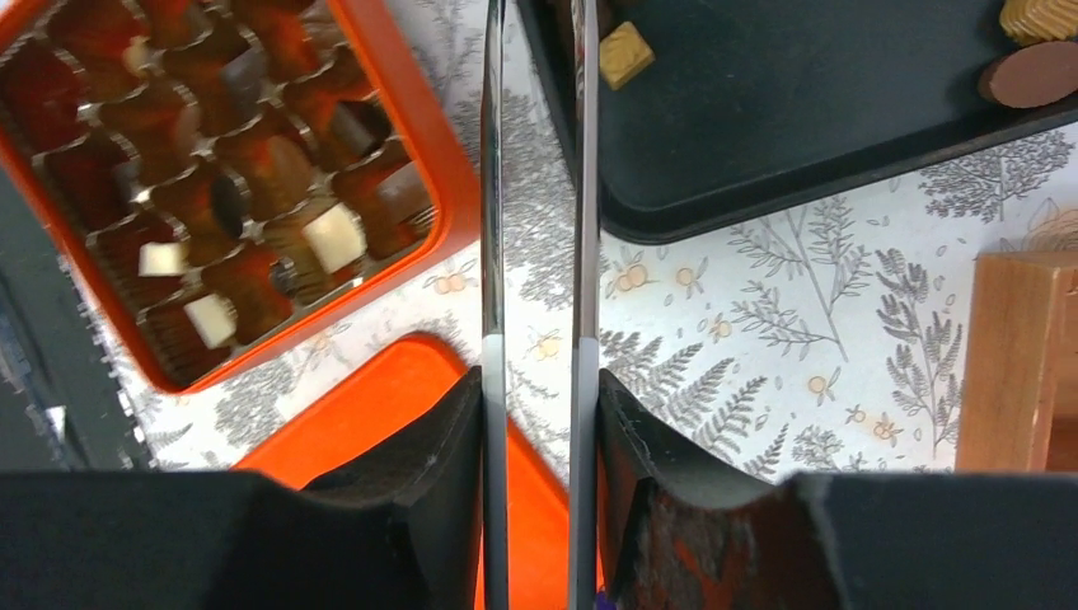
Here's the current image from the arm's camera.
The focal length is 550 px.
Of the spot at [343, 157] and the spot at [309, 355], the spot at [309, 355] is lower.
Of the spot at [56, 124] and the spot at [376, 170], the spot at [376, 170] is lower.
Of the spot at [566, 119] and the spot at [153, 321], the spot at [566, 119] is lower.
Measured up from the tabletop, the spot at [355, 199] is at 3.2 centimetres.
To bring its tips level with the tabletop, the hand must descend 14.3 centimetres.
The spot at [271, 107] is 3.1 centimetres above the tabletop.
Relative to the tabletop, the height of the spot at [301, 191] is 2.7 centimetres.
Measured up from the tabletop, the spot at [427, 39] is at 0.0 centimetres.
